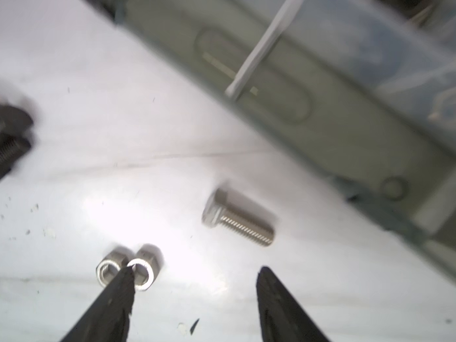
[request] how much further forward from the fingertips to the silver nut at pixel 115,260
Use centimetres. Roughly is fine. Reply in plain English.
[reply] I'd say 6 cm.
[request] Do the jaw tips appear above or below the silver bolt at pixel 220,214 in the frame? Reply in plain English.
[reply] In the frame, the jaw tips are below the silver bolt at pixel 220,214.
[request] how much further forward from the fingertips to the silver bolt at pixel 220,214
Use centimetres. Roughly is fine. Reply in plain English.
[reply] I'd say 6 cm.
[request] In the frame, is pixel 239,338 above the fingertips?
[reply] No.
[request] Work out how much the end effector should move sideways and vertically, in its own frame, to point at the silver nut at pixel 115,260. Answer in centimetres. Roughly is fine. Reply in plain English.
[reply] Go 7 cm to the left and 6 cm down.
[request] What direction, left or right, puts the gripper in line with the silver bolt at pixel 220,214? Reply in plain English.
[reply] Easy: right.
